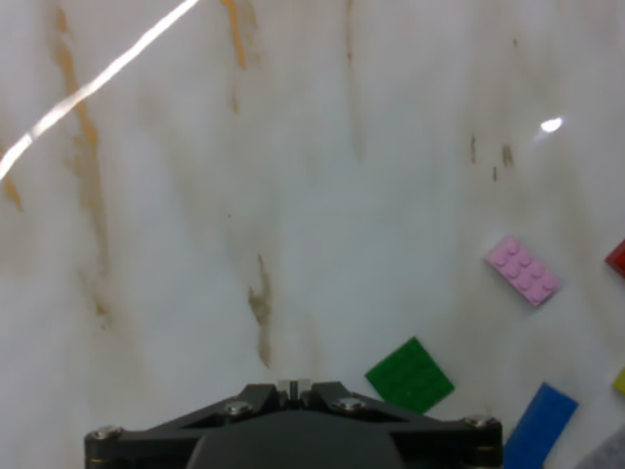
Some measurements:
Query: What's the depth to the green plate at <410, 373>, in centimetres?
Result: approximately 29.4 cm
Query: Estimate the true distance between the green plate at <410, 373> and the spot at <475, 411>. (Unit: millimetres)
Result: approximately 39 mm
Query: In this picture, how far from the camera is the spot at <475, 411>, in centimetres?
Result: approximately 29.8 cm
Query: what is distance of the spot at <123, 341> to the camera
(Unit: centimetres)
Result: approximately 30.1 cm
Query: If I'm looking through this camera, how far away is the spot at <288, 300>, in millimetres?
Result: approximately 298 mm
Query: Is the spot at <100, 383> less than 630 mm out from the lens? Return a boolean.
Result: true
